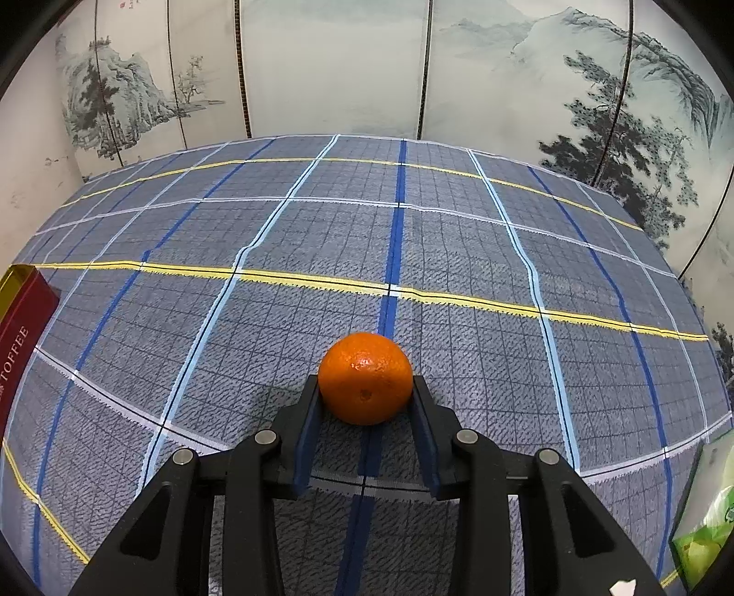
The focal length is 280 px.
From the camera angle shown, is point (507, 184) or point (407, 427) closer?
point (407, 427)

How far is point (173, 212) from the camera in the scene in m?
0.239

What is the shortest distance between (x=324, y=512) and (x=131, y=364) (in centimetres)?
14.0

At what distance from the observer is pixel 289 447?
7.3 cm

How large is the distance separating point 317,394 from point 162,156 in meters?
0.623

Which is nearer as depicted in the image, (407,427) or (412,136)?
(407,427)

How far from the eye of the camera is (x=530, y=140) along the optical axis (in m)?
0.520

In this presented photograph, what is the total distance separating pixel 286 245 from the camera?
19.4cm

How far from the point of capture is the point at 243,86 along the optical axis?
54.3cm

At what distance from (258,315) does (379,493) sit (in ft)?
0.370

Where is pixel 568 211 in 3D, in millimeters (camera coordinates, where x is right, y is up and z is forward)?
(251, 123, 265)

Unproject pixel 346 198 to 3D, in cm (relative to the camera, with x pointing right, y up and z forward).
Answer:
(-1.7, 10.2, 24.1)

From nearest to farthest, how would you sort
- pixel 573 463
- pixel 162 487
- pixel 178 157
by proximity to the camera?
pixel 162 487 < pixel 573 463 < pixel 178 157

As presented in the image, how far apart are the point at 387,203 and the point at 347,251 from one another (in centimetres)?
7.7

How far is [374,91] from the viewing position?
1.828 feet

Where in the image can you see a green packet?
[707, 518]

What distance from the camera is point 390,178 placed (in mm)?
273

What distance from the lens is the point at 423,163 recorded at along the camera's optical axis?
0.309 meters

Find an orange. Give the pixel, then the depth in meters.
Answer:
(366, 367), 0.099 meters
